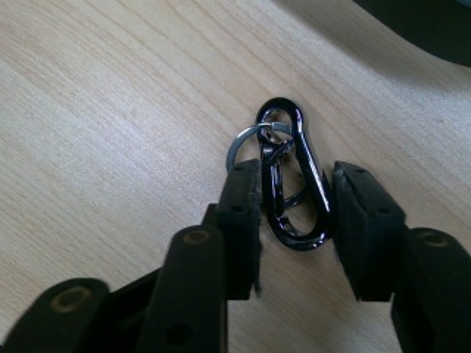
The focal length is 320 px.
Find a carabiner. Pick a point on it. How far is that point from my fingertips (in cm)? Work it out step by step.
Where the fingertips would meet: at (295, 194), depth ~ 11.2 cm
Carabiner: at (302, 241), depth ~ 9.0 cm
Ahead = object depth - fingertip depth = 9.0 - 11.2 = -2.2 cm
Right of the fingertips ~ 0.0 cm
Down from the fingertips ~ 1.2 cm
Distance = sqrt(ahead**2 + right**2 + down**2) = sqrt((-2.2)**2 + 0.0**2 + 1.2**2) = 2.5 cm
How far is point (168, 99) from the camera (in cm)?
11.1
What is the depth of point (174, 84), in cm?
11.0
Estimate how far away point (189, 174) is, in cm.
11.3
